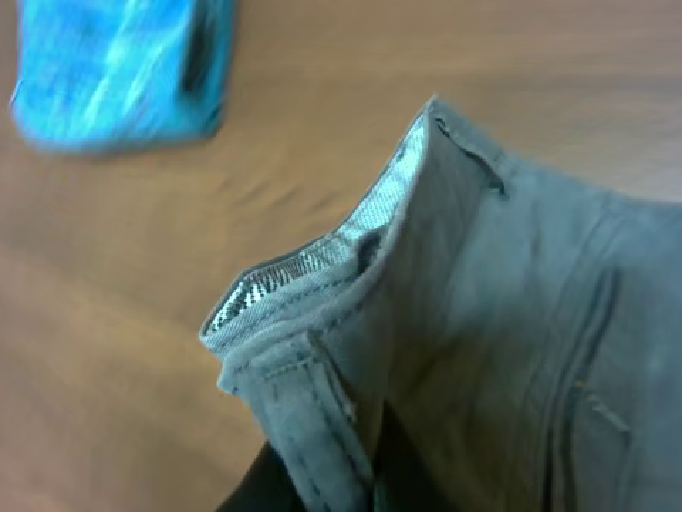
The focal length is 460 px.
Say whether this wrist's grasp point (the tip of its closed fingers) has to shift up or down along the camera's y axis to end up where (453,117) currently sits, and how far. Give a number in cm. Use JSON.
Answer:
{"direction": "up", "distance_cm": 11.8}

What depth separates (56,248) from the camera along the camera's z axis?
44.2 centimetres

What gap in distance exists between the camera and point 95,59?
0.404 meters

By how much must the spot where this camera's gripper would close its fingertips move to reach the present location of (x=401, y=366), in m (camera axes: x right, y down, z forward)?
(0.034, 0.026, 0.158)

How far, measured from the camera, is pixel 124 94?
370mm

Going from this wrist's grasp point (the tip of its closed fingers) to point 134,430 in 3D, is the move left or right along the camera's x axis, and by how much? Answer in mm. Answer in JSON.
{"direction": "left", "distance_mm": 154}

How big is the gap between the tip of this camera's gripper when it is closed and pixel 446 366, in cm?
16.8

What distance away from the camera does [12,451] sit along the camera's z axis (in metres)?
0.402

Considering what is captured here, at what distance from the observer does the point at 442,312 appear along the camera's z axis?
254mm

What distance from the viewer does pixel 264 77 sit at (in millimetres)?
364

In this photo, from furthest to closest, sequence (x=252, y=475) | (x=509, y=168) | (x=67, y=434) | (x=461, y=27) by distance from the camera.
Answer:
(x=67, y=434) > (x=461, y=27) > (x=509, y=168) > (x=252, y=475)

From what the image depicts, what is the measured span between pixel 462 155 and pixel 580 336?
0.114 meters

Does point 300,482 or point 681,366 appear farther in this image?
point 681,366

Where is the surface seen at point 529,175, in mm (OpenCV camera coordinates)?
(103, -44, 252)

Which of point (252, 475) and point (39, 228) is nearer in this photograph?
point (252, 475)

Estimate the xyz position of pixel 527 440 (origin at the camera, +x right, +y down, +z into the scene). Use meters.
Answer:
(0.092, 0.090, 0.226)

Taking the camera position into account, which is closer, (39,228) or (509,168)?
(509,168)

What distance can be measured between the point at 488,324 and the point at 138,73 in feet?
1.056

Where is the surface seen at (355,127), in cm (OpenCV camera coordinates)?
(1.0, -8.8, 31.4)

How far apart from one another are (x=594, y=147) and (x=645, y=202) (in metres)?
0.039

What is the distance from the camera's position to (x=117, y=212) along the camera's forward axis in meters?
0.411

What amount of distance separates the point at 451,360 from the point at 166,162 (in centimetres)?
28.9

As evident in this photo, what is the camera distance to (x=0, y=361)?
1.447ft

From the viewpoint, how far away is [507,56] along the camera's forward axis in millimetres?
275

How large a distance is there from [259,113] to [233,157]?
4.0 cm

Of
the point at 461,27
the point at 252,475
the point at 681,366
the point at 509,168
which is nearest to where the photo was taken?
the point at 252,475

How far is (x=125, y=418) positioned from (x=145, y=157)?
221mm
